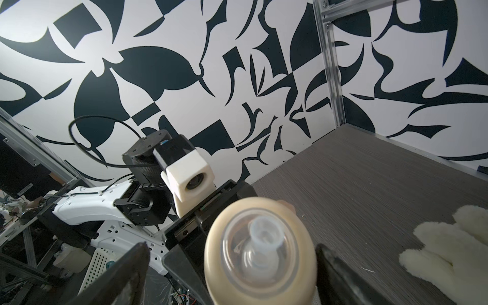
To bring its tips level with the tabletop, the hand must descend 0.409m.
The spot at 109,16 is 0.677m above the tabletop.
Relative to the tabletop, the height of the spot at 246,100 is 0.286m.
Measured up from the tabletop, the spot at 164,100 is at 0.439m.
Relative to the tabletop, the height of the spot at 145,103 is 0.461m.
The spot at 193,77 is 0.448m above the tabletop.
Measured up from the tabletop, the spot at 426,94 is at 0.148m.
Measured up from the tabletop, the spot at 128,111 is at 0.470m.
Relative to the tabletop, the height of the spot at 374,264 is 0.000m.
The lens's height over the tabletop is 0.494m.
